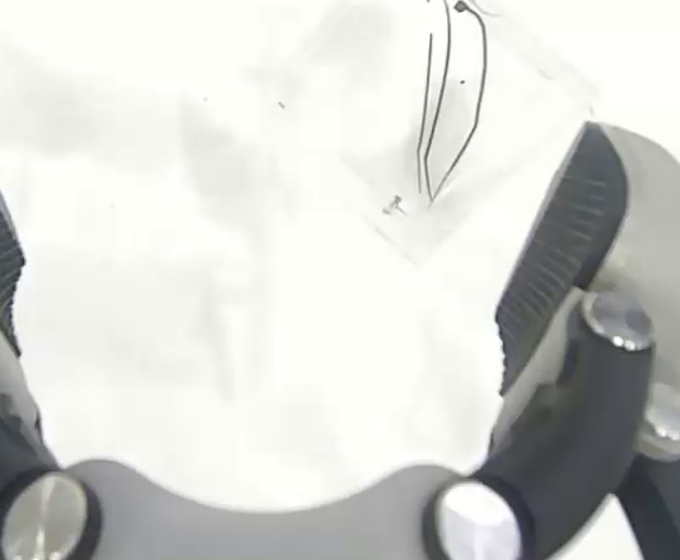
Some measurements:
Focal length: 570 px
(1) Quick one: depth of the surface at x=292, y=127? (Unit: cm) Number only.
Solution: 24.8
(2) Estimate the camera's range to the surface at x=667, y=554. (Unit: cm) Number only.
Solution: 8.3
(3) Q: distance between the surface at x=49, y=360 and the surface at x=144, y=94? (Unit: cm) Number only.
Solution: 16.1
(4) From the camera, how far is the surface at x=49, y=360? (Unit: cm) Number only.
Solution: 31.5
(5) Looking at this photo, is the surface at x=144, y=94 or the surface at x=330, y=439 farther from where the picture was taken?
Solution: surface at x=330, y=439
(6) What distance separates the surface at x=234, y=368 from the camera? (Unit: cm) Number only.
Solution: 30.4
